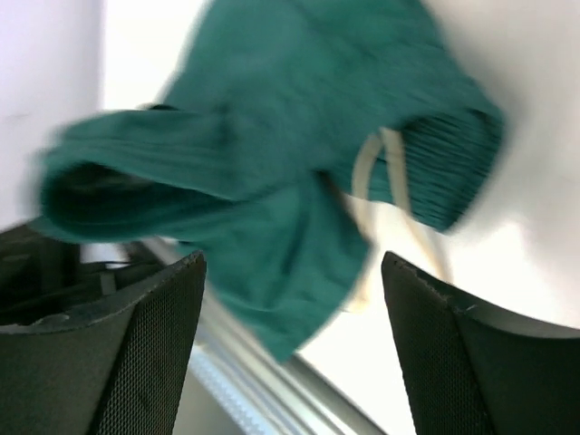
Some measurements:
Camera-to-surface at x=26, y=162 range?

About 608 millimeters

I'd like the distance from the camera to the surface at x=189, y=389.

About 538 millimeters

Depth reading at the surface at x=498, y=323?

About 71 millimeters

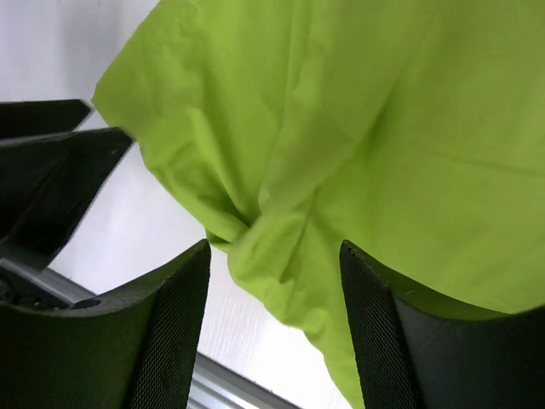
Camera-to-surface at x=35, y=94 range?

About 345 millimeters

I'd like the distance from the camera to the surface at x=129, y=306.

About 71 millimeters

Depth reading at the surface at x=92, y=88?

About 319 millimeters

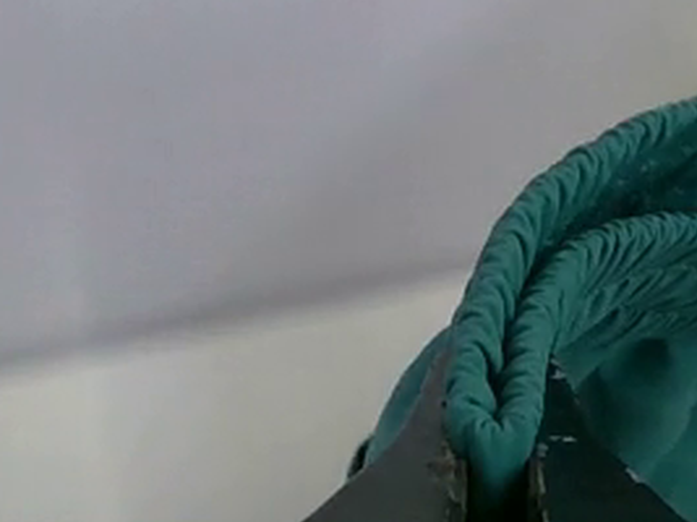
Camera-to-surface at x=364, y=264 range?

About 749 millimeters

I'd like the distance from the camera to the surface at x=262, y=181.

About 658 millimeters

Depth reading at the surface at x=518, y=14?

About 615 millimeters

